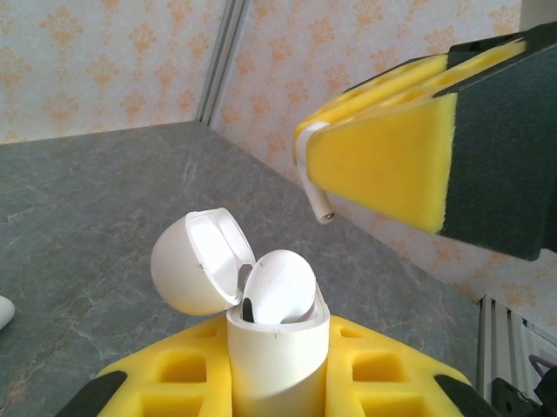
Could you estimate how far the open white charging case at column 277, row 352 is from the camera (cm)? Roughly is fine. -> 6
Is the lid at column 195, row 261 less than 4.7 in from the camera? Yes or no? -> yes
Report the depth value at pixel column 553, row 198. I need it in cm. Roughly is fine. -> 9
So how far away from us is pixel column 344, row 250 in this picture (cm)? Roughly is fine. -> 59
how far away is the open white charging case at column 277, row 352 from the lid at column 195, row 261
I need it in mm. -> 22
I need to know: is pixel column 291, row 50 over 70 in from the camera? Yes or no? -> no
